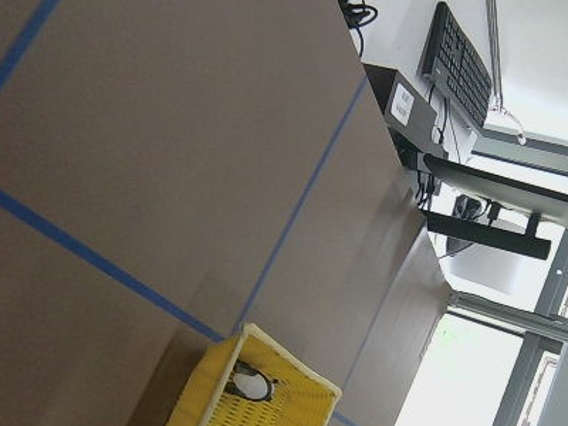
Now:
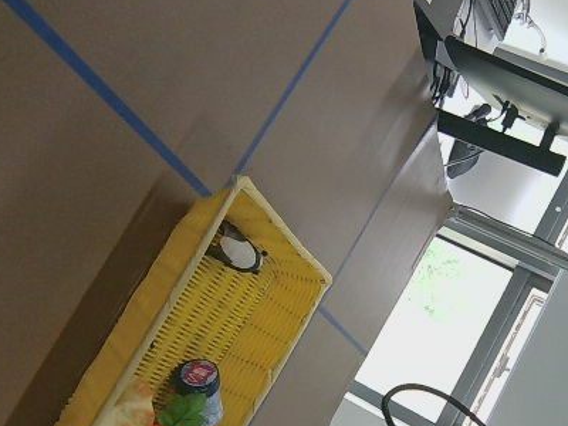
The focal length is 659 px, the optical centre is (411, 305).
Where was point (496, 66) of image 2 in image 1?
[474, 176]
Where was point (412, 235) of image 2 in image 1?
[416, 328]
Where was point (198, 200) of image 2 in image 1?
[210, 346]
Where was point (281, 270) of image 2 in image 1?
[293, 390]
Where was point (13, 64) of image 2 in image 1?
[42, 273]
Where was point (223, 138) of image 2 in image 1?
[228, 287]
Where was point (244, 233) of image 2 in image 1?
[255, 366]
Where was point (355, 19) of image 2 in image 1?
[337, 158]
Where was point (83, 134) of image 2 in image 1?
[104, 314]
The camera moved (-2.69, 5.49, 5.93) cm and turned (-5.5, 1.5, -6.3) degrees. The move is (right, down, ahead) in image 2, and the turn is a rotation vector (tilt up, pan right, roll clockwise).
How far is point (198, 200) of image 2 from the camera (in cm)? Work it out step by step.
In image 1: (210, 346)
Lens distortion: small
Without the rotation = (210, 346) rotated by (5.5, -1.5, 6.3) degrees = (191, 259)
Shift in y = 259 - 200 = 59 px
Pixels from centre = 259 - 305 = -46 px
Depth = (focal length * move down - pixels from centre * move ahead) / shift = (659 * 5.49 - (-46) * 5.93) / 59 = (3617.91 - (-272.78)) / 59 = 3890.69 / 59 = 65.9 cm
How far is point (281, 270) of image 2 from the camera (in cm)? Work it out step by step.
In image 1: (293, 390)
Lens distortion: small
Without the rotation = (293, 390) rotated by (5.5, -1.5, 6.3) degrees = (271, 312)
Shift in y = 312 - 270 = 42 px
Pixels from centre = 312 - 305 = 7 px
Depth = (focal length * move down - pixels from centre * move ahead) / shift = (659 * 5.49 - 7 * 5.93) / 42 = (3617.91 - 41.51) / 42 = 3576.4 / 42 = 85.2 cm
